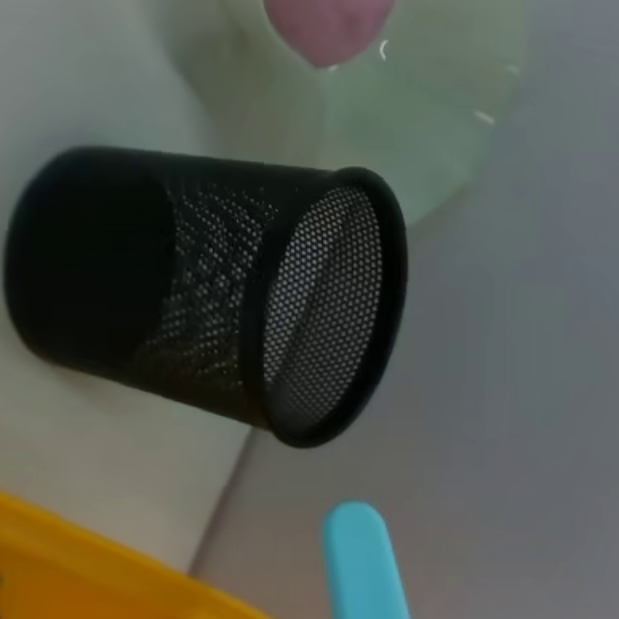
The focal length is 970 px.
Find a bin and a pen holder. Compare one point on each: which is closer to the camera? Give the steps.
Bin: pixel (51, 616), depth: about 36.9 cm
Pen holder: pixel (210, 295), depth: about 26.7 cm
Depths: 26.7 < 36.9
Closer to the camera: pen holder
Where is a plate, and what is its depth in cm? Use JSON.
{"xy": [450, 87], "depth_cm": 44.3}
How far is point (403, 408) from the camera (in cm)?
42.1
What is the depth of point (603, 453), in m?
0.371
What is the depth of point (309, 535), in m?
0.422
